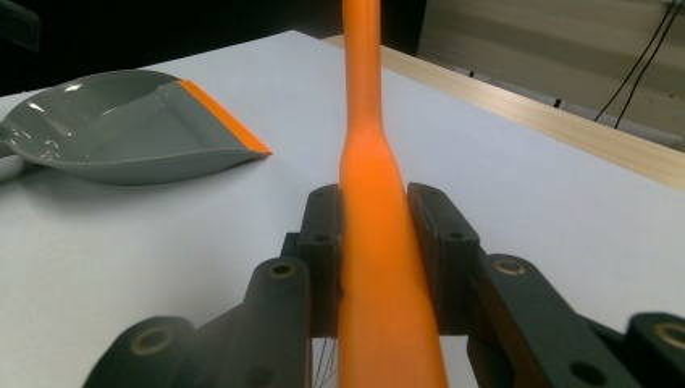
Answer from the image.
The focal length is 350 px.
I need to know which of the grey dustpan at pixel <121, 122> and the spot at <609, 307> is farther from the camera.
the grey dustpan at pixel <121, 122>
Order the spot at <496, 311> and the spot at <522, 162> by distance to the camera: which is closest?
the spot at <496, 311>
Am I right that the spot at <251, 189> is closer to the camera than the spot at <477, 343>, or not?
no
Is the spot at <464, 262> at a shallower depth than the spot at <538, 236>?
yes
